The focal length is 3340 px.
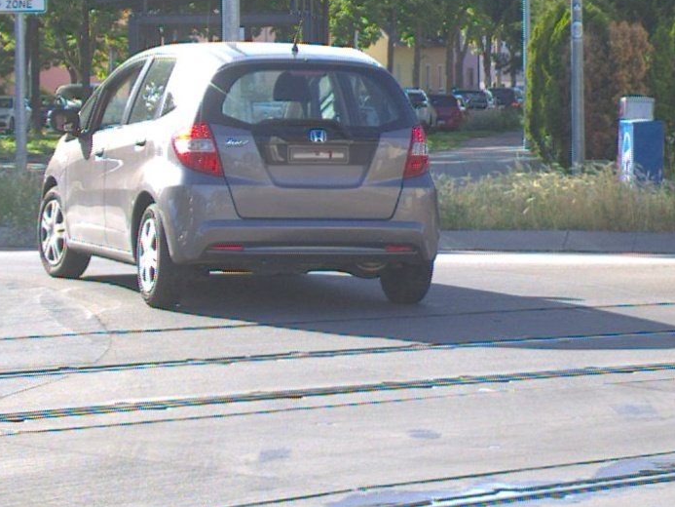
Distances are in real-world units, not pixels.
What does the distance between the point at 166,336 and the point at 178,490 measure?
5919 mm

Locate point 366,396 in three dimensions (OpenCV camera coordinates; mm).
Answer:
(130, 632, 14942)

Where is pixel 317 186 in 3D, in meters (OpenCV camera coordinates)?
(-0.12, -0.36, 18.43)

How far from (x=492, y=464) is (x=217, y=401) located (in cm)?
242

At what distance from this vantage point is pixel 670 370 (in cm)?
1616

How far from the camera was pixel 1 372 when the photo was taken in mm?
15703

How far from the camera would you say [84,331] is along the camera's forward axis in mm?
17900

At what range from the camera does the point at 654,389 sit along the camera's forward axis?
14998 millimetres

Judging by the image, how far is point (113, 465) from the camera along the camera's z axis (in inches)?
490

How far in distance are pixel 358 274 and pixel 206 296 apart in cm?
99

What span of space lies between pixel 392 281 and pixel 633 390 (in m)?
3.91

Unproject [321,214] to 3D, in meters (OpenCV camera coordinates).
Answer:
(-0.08, -0.21, 18.48)

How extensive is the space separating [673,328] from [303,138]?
2287 mm

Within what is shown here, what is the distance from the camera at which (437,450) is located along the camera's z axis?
12843 mm

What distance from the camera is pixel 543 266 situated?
75.9 ft

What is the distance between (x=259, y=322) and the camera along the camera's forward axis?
18383mm

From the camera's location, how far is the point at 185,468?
12438 millimetres
